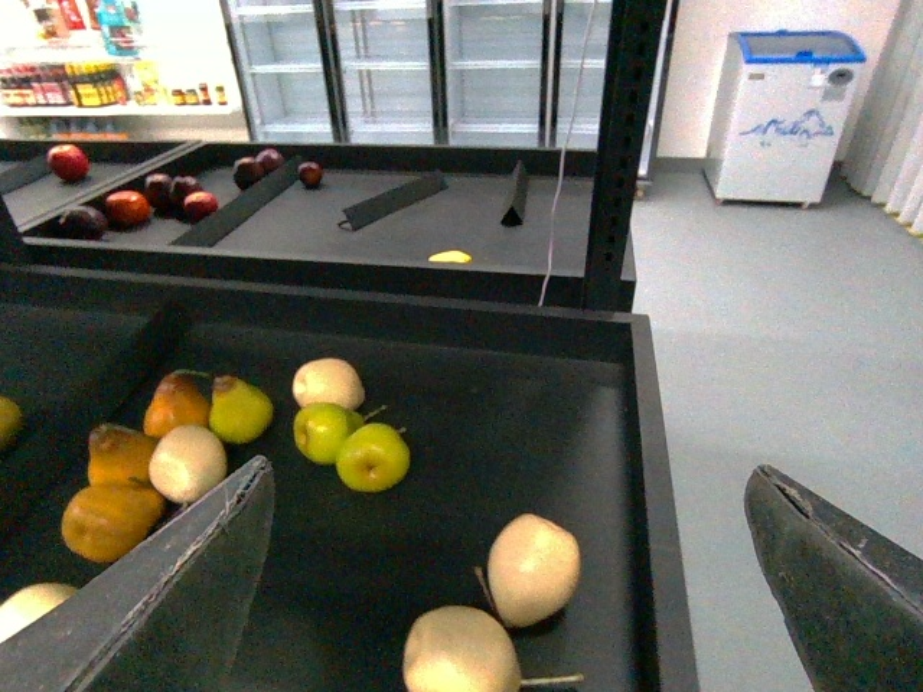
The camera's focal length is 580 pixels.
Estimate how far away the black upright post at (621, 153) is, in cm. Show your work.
Real span ≈ 5.5 cm
Opposite edges: (597, 150), (639, 156)
Span in the image = √((639 - 597)² + (156 - 150)²) = 42 px
Depth = focal length × real span / span in the image = 580 × 5.5 / 42 = 76.0 cm
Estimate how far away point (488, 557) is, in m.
0.574
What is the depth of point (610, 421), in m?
0.742
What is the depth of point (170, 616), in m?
0.070
